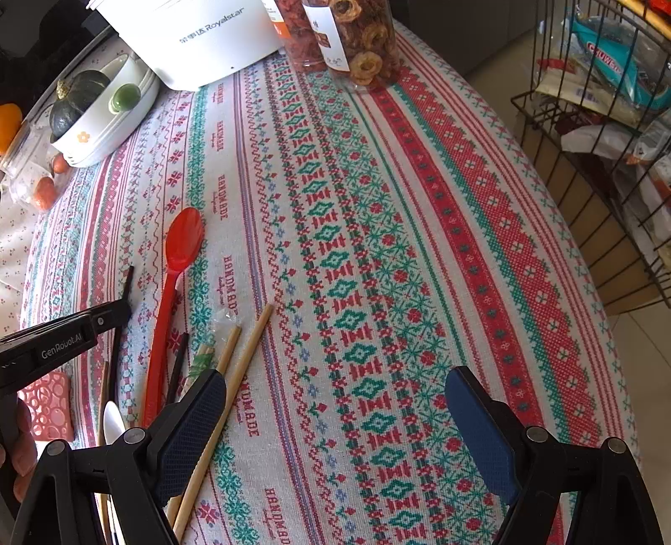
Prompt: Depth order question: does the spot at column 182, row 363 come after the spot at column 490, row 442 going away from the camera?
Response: yep

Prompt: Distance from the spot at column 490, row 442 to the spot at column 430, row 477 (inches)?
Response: 2.8 inches

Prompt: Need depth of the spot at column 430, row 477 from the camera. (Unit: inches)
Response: 4.8 inches

